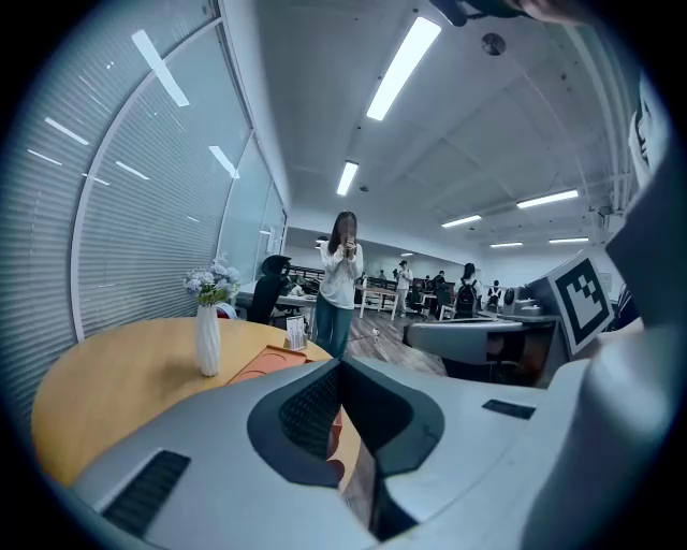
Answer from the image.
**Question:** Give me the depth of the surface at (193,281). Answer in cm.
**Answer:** roughly 30.5 centimetres

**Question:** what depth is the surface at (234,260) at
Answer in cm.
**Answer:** roughly 157.4 centimetres

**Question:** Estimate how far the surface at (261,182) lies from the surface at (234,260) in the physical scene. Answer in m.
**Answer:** roughly 1.126 metres

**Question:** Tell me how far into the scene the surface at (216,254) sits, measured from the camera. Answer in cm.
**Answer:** roughly 119.1 centimetres

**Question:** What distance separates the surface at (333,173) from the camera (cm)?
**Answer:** roughly 348.3 centimetres

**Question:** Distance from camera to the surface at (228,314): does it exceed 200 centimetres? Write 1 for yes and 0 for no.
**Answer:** 0

